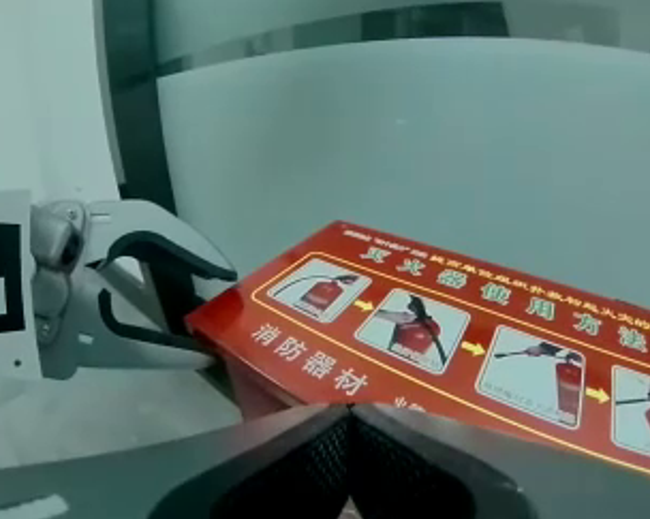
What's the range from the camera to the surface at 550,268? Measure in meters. 0.31
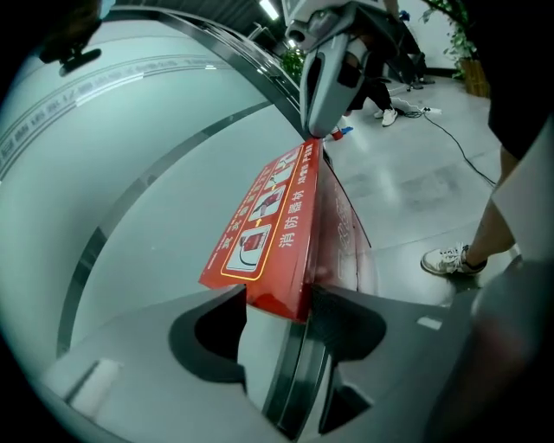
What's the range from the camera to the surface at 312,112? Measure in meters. 0.10
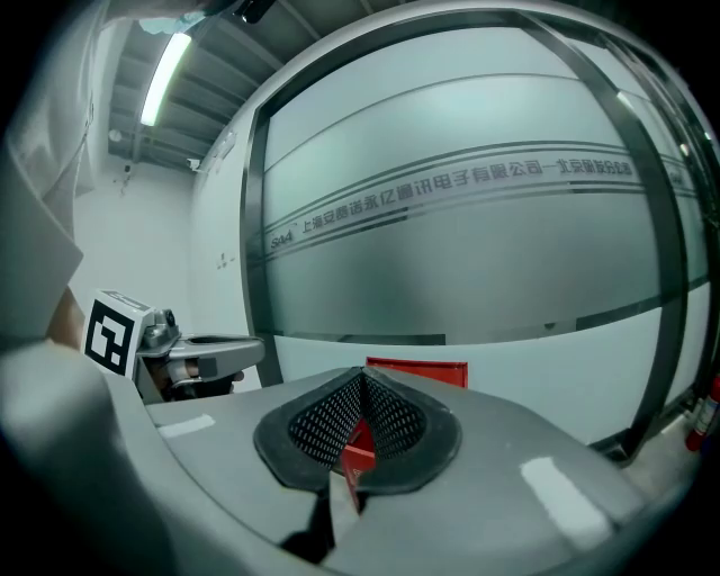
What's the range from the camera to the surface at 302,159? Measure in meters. 0.73
